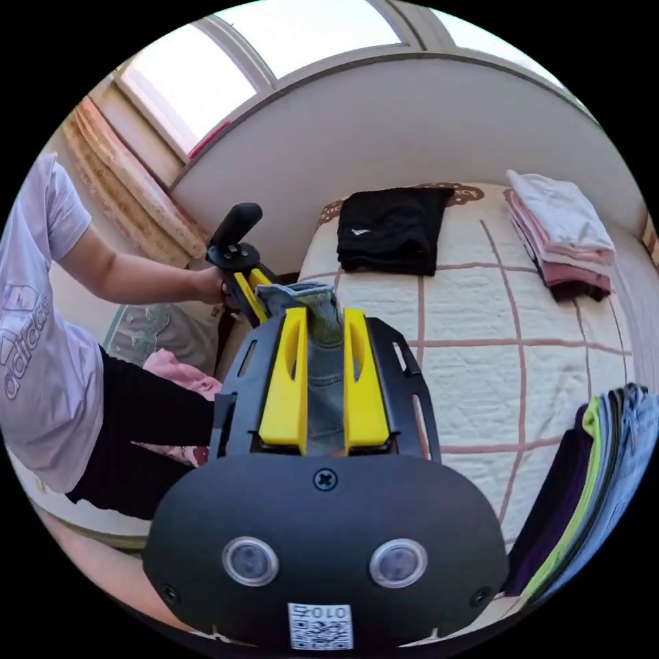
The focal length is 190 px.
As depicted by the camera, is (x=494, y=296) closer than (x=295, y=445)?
No

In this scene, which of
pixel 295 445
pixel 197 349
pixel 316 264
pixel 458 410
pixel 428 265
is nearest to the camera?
pixel 295 445

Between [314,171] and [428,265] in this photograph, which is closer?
[428,265]

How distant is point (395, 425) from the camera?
6.4cm

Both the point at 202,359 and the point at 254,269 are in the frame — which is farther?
the point at 202,359

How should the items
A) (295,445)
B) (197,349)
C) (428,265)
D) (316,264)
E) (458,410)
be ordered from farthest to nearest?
1. (197,349)
2. (316,264)
3. (428,265)
4. (458,410)
5. (295,445)

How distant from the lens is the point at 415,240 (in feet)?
1.122

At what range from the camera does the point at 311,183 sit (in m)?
0.653

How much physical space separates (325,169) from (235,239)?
62.3cm

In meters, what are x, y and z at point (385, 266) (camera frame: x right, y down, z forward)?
(0.118, -0.154, 0.392)

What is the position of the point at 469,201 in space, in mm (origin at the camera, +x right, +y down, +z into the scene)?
(420, -408, 397)

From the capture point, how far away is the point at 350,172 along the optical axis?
0.576m

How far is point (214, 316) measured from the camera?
1.178 meters

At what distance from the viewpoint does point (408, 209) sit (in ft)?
1.290

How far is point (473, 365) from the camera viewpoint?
0.839ft

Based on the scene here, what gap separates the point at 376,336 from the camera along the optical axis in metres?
0.100

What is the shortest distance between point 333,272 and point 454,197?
18.45 inches

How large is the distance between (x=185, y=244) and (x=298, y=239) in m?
0.670

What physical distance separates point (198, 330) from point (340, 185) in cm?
111.4

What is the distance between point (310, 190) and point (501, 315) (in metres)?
0.832

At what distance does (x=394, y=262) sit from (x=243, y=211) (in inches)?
12.01

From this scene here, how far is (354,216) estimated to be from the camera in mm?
478

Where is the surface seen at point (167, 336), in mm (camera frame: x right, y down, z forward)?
(-922, -4, 848)
